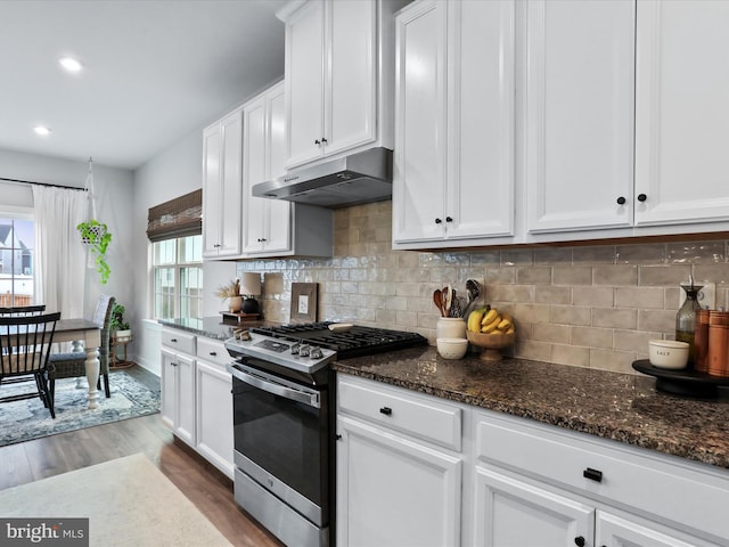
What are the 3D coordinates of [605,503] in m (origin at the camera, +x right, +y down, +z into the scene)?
(0.59, 0.56, 1.01)

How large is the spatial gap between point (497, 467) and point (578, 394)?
33 centimetres

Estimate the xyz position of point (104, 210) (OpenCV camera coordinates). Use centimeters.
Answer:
(-367, -89, 584)

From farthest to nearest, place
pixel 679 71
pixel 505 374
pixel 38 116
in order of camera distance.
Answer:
pixel 38 116 → pixel 505 374 → pixel 679 71

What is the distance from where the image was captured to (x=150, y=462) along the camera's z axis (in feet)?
9.37

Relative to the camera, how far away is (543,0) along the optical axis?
4.62 ft

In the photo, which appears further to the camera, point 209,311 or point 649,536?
point 209,311

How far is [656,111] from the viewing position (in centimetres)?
119

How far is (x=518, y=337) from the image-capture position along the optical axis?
1.80 metres

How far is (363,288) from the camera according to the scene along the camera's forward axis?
2514mm

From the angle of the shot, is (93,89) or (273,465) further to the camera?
(93,89)

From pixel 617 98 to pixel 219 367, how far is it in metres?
2.36

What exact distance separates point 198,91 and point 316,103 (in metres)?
1.86

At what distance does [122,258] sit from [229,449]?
4.61 metres

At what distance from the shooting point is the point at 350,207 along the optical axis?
2627mm

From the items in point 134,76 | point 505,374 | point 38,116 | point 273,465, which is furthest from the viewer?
point 38,116

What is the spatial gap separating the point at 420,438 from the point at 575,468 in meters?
0.50

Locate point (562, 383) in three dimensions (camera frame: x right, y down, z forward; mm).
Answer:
(655, 364, 1375)

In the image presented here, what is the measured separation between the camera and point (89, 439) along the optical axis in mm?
3238

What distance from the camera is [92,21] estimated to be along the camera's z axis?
252 cm

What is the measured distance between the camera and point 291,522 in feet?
6.20

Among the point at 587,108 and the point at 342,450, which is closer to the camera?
the point at 587,108

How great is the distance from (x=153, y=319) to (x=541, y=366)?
5.21m
